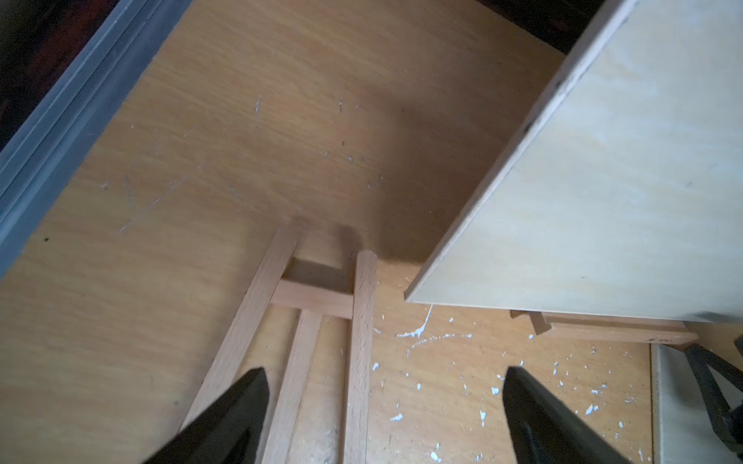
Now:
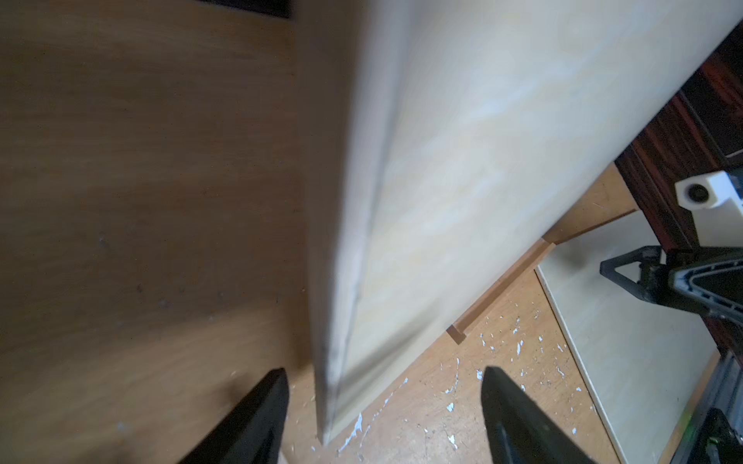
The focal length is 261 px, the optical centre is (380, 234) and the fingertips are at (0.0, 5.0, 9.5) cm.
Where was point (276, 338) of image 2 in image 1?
[397, 228]
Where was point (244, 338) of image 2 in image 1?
[377, 212]
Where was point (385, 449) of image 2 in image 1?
[427, 367]
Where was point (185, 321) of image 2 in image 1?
[353, 177]
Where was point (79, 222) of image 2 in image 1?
[334, 88]
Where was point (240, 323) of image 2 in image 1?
[381, 202]
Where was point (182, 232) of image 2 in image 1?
[379, 125]
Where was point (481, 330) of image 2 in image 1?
[559, 358]
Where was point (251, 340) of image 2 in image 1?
[379, 216]
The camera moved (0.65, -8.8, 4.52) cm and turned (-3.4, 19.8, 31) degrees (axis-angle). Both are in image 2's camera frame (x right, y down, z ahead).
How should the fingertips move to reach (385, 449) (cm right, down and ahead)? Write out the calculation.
Same point in image 1: (427, 367)
Lens distortion: small
Corrected for the turn = (427, 367) rotated by (3.4, -19.8, -31) degrees = (394, 326)
Shift in y = 326 − 449 = -123 px
Pixels from centre = 326 − 234 = 92 px
Depth = (focal length × move down − pixels from centre × move ahead) / shift = (261 × (-8.8) − 92 × 4.52) / (-123) = (-2296.8 − 415.84) / (-123) = -2712.64 / (-123) = 22.1 cm
Right of the camera ≈ 0.4 cm
Down from the camera ≈ 17.1 cm
Offset = (right, down, depth) − fingertips = (0.4, 17.1, 22.1) − (0.0, 5.0, 9.5) = (0.4, 12.1, 12.6) cm
Between the fingers? no
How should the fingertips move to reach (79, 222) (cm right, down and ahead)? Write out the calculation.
Same point in image 1: (334, 88)
Lens distortion: small, but non-square pixels can throw off triangulation
Estimated depth ≈ 19.6 cm
Right of the camera = (x − centre x) × depth / focal length = (79 − 380) × 19.6 / 261 = -22.6 cm
Down from the camera = (y − centre y) × depth / focal length = (222 − 234) × 19.6 / 261 = -0.9 cm
Offset = (right, down, depth) − fingertips = (-22.6, -0.9, 19.6) − (0.0, 5.0, 9.5) = (-22.6, -5.9, 10.1) cm
Between the fingers? no
